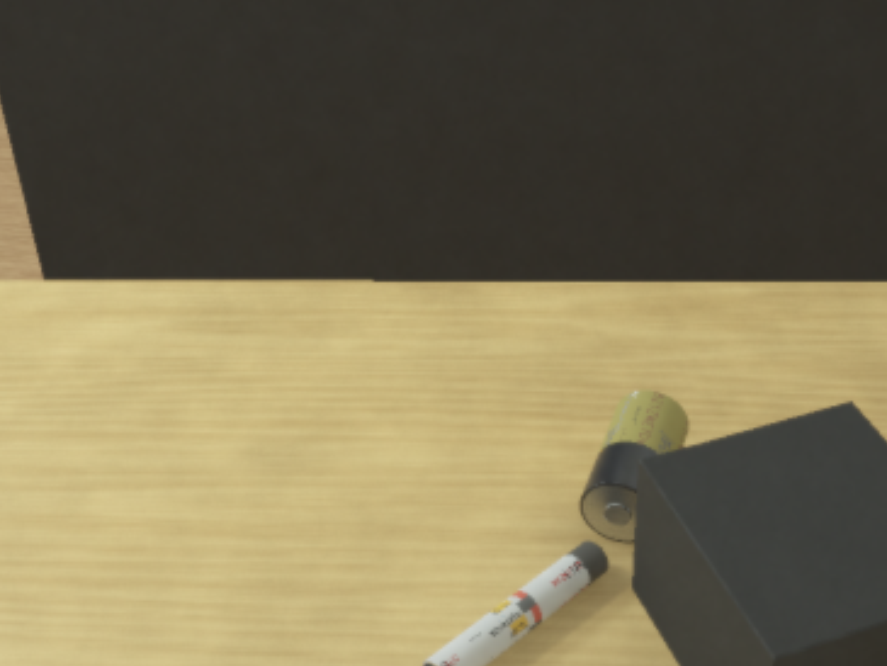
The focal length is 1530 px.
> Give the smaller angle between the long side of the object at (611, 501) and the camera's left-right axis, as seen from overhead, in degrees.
71°
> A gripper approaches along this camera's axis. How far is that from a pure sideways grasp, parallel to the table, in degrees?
37°
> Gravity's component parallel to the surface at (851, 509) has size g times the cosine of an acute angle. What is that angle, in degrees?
90°
